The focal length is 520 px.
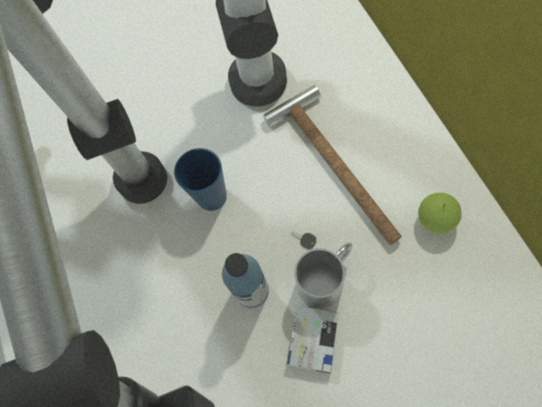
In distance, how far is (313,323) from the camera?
79.5cm

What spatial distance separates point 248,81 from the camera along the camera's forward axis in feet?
3.067

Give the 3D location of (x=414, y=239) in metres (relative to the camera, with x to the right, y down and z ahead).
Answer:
(0.236, 0.059, 0.851)

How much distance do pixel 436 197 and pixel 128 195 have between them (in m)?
0.511

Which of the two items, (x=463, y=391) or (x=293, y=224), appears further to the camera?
(x=293, y=224)

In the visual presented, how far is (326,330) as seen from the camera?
31.10 inches

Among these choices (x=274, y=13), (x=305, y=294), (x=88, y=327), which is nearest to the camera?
(x=305, y=294)

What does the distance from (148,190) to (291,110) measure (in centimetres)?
29.2

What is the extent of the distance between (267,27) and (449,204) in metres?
0.391

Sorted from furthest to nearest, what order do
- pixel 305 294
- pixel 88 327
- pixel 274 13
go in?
pixel 274 13 > pixel 88 327 > pixel 305 294

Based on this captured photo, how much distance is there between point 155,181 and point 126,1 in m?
0.453

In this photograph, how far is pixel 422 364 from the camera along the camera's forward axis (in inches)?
30.70

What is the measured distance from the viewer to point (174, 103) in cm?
99.2

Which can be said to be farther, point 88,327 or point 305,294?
point 88,327

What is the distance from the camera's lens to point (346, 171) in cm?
87.9

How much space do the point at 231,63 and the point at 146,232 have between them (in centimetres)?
35.2

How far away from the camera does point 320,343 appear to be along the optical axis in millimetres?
784

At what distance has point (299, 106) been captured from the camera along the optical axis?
939 mm

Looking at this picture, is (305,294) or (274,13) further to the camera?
(274,13)

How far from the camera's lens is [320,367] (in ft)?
2.530

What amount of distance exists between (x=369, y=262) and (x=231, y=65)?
443 millimetres

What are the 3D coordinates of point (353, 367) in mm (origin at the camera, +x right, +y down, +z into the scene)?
(125, 249, 787)

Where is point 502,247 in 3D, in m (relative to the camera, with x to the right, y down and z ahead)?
(0.372, 0.070, 0.833)
